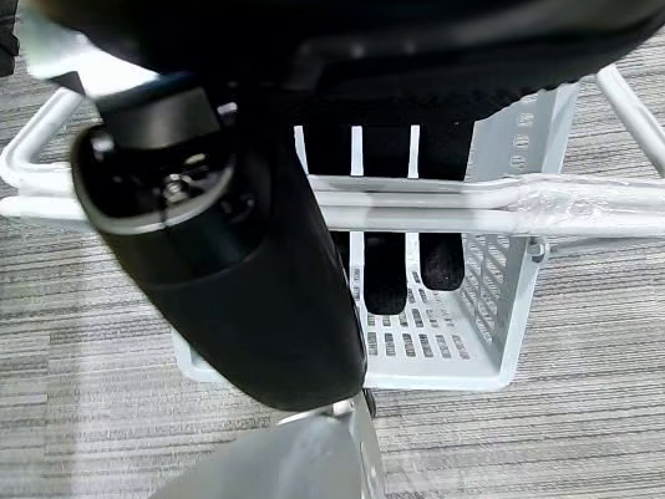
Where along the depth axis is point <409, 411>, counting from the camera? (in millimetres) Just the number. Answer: 563
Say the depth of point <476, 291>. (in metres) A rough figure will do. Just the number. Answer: 0.34
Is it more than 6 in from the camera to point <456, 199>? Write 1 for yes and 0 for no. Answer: 0
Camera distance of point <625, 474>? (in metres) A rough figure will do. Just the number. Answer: 0.50
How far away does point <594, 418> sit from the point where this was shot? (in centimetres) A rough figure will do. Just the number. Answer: 52
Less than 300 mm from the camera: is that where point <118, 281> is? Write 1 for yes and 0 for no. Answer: 0
